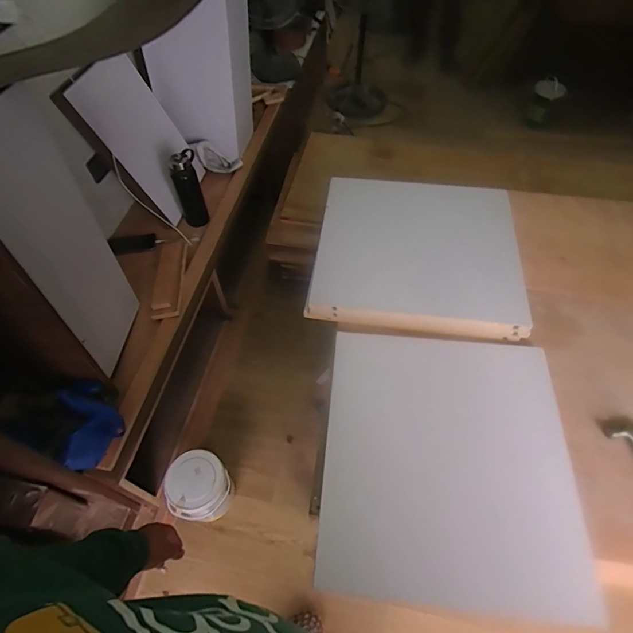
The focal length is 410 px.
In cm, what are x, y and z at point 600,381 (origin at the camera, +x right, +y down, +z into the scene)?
(60.2, 13.8, 86.5)

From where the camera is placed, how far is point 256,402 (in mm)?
1554

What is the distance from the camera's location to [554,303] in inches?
38.86

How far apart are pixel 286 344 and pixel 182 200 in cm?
67.8

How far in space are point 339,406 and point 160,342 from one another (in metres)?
0.642

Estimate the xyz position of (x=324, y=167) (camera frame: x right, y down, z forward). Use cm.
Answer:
(3.5, -63.2, 173.1)

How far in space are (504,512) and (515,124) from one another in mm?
2052

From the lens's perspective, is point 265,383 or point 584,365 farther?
point 265,383

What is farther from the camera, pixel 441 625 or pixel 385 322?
pixel 441 625

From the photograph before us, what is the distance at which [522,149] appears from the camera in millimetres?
1771

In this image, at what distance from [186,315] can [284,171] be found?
0.895m

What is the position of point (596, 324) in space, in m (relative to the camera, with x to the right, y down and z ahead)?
(0.647, 0.018, 0.940)

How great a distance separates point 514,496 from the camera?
754 millimetres

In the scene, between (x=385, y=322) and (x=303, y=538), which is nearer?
(x=385, y=322)

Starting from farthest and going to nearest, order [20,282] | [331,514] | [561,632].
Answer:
[561,632] → [20,282] → [331,514]

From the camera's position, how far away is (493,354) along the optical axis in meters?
0.903

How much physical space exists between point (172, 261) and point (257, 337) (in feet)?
1.532

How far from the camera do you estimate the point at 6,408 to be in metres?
1.015

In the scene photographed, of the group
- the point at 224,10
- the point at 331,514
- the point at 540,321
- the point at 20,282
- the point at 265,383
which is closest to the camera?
the point at 331,514

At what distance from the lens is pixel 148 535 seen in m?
0.649

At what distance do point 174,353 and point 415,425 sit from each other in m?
0.754

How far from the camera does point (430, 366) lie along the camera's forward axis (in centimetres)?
91.3

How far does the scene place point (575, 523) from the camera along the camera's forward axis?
71.2 cm
